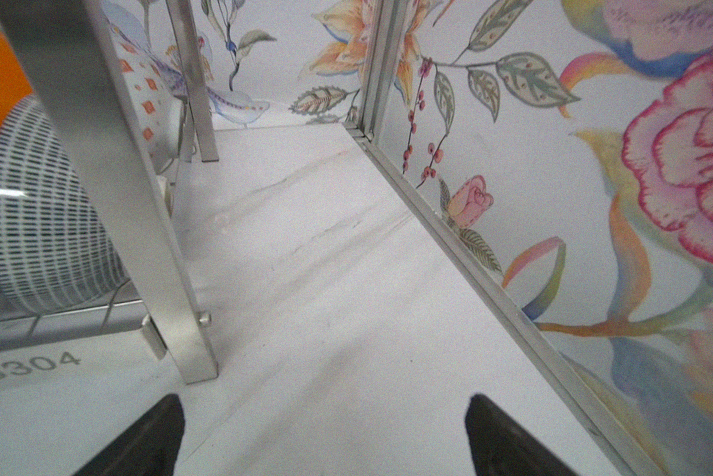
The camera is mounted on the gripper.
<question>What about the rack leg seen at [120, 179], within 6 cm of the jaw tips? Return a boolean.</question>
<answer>false</answer>
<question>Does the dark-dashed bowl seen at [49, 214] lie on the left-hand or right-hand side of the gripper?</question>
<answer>left</answer>
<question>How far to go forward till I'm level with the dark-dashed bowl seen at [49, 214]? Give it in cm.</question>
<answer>6.3</answer>
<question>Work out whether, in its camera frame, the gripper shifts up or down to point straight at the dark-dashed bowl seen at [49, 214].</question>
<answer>up</answer>
